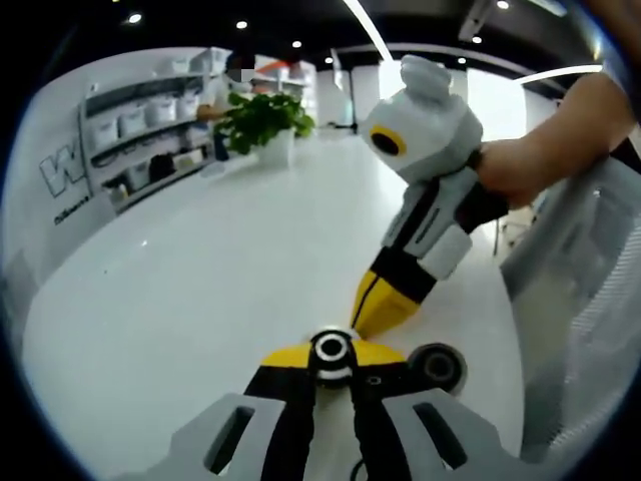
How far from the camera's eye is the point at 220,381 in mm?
116

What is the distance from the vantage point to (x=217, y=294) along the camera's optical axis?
0.19 meters

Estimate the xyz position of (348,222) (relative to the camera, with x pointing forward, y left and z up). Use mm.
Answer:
(297, -28, 33)

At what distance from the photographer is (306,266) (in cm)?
22.4

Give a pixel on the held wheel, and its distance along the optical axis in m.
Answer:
(332, 349), 0.120 m

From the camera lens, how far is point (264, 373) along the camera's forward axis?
75mm

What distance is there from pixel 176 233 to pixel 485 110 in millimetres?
5363

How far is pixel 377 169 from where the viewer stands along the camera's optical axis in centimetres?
55.4

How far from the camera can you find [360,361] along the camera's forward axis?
88 mm

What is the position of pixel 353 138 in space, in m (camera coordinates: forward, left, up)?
(1.418, -0.186, 0.789)

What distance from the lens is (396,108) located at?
0.339ft

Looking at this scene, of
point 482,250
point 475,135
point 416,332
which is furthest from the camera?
point 482,250

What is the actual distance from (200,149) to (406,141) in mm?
2933

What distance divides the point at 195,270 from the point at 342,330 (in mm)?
201

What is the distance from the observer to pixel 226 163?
3.298ft

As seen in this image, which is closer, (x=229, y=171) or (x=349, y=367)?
(x=349, y=367)

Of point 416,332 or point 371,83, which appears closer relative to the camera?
point 416,332

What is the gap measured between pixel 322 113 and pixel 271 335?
529.5 centimetres
